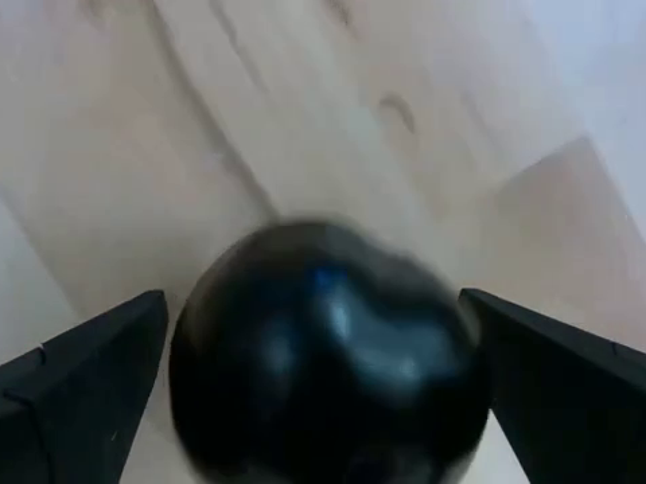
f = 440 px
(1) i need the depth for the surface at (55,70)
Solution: approximately 96 mm
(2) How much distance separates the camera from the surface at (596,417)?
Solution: approximately 72 mm
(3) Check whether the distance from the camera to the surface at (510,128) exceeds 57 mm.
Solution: yes
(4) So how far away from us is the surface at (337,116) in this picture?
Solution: approximately 104 mm
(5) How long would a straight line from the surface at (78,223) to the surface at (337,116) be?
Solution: approximately 67 mm
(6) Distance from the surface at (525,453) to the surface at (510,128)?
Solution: approximately 71 mm
